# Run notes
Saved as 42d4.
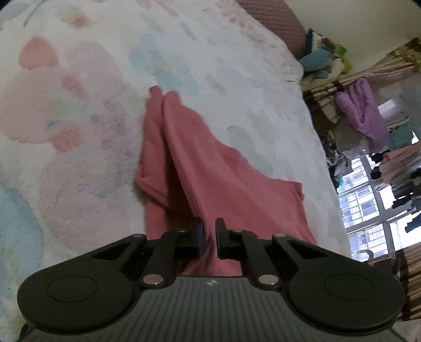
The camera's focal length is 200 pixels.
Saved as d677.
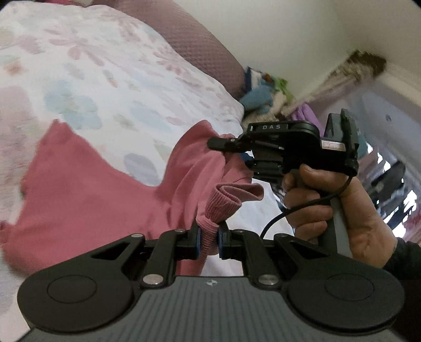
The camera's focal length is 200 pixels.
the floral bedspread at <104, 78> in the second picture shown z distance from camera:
20.4 inches
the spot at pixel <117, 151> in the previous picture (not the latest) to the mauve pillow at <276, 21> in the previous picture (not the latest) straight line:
71.8 inches
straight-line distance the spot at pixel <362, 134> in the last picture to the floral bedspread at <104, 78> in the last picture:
101.4 inches
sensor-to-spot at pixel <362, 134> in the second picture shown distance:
71.4 inches
